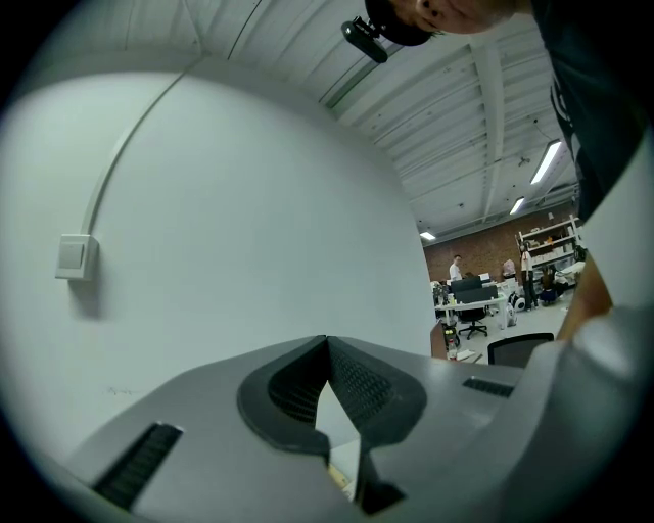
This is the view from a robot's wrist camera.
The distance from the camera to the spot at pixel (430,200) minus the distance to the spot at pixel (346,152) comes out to 1837 mm.
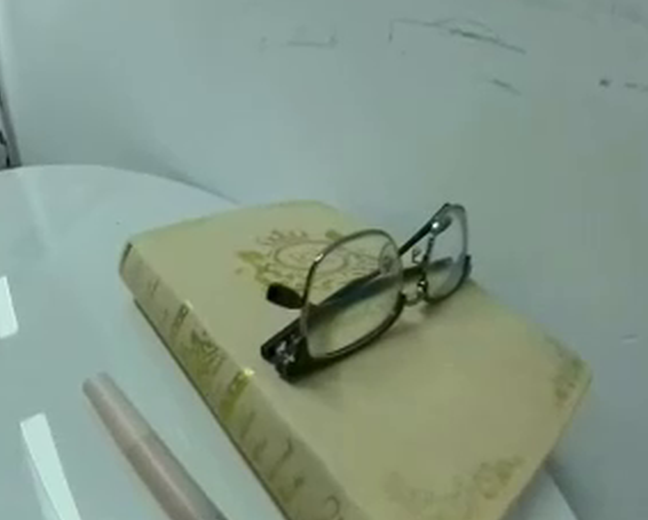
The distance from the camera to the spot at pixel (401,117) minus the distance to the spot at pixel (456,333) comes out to 84 mm.
